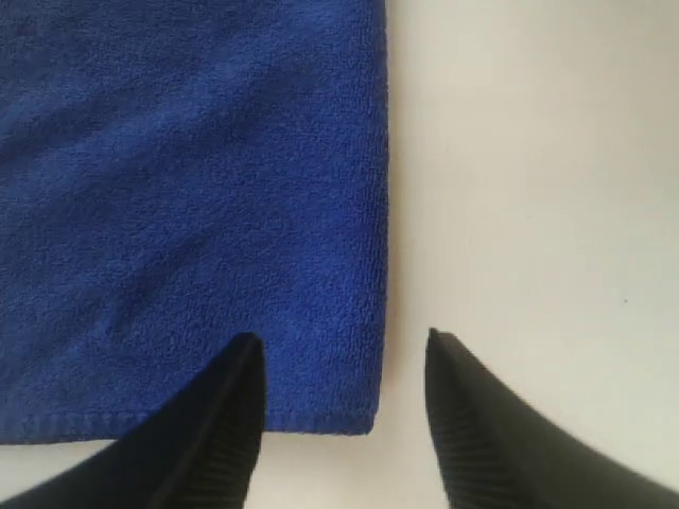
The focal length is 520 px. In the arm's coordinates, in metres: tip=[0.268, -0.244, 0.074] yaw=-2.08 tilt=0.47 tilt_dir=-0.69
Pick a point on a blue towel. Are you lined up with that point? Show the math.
Blue towel: at (194, 143)
Where the gripper would land: (331, 349)
Gap right in the image ≈ -0.044 m
Gap up in the image ≈ 0.065 m
Image right, in the arm's axes = (cos(yaw), sin(yaw)) = (cos(-2.08), sin(-2.08)) = (-0.487, -0.873)
Image up, in the arm's axes = (-sin(yaw), cos(yaw)) = (0.873, -0.487)
Move = gap right × image right + gap up × image up = -0.044 × (-0.487, -0.873) + 0.065 × (0.873, -0.487) = (0.078, 0.007) m
New position = tip + move = (0.268, -0.244) + (0.078, 0.007) = (0.346, -0.237) m
Length of the move = √(0.078² + 0.007²) = 0.078 m
Lined up (within 0.02 m)? 0.078 ≥ 0.02, so no
